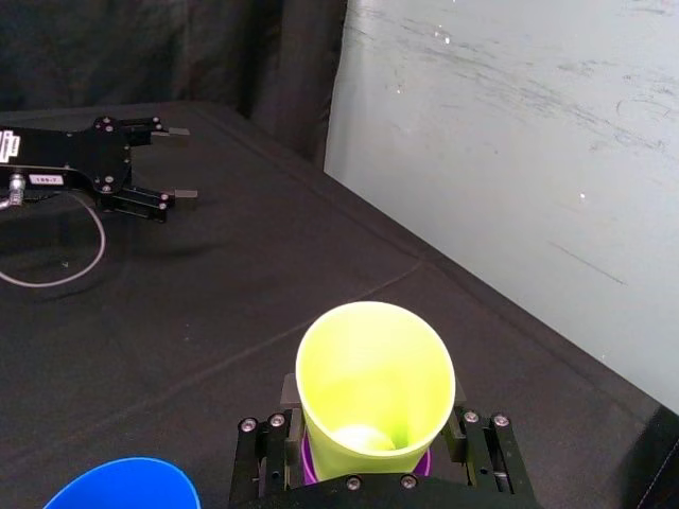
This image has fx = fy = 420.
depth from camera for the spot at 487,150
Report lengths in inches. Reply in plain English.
Measured from the camera, the spot at 487,150 is 27.7in away.
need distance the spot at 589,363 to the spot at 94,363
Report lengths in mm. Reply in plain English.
The spot at 94,363 lies at a distance from the spot at 589,363 of about 424mm.
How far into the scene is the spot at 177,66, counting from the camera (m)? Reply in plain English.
The spot at 177,66 appears at a camera distance of 0.724m.
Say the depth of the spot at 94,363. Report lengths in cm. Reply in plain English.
Looking through the camera, the spot at 94,363 is about 31.0cm away.
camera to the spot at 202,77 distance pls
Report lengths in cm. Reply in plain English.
Measured from the camera, the spot at 202,77 is 76.0cm away.
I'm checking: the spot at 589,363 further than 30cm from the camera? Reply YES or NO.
YES
